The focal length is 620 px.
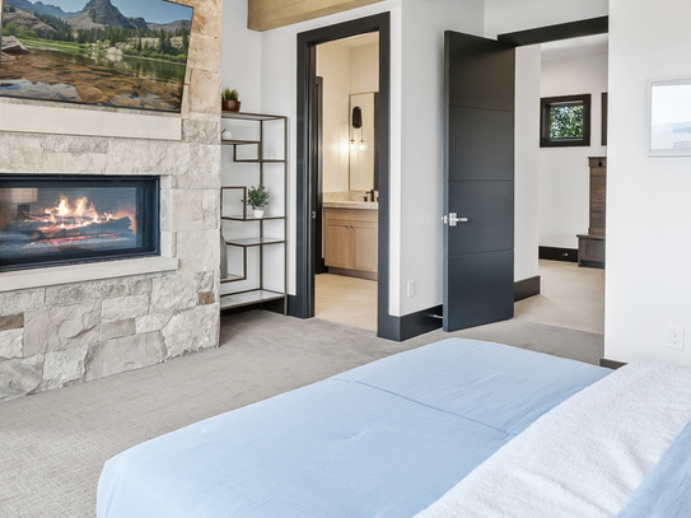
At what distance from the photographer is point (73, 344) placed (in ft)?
11.1

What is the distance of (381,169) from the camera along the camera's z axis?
15.6 feet

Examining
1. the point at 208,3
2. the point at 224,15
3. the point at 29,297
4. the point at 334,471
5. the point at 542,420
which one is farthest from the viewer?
the point at 224,15

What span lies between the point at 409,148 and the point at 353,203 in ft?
9.00

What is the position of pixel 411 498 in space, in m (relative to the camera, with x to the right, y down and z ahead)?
(0.12, 0.47, 1.32)

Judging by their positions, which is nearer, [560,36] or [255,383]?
[255,383]

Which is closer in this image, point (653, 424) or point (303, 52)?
point (653, 424)

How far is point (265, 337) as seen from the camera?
459cm

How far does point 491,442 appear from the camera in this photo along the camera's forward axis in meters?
1.62

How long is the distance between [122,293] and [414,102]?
100 inches

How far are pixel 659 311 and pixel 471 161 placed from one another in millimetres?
1810

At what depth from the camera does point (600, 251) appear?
8.51 m

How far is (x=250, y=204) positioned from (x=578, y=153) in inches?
211

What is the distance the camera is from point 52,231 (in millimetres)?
3374

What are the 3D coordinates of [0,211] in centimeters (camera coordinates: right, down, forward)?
(-187, -25, 312)

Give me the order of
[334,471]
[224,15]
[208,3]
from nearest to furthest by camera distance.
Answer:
[334,471], [208,3], [224,15]

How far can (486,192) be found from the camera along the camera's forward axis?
17.1ft

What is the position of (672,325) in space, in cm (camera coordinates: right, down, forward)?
(171, 33, 372)

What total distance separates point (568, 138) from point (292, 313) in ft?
17.6

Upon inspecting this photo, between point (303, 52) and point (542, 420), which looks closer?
point (542, 420)

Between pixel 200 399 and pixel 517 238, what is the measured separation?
156 inches

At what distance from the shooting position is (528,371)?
216 centimetres

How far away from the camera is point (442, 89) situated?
4.96 metres
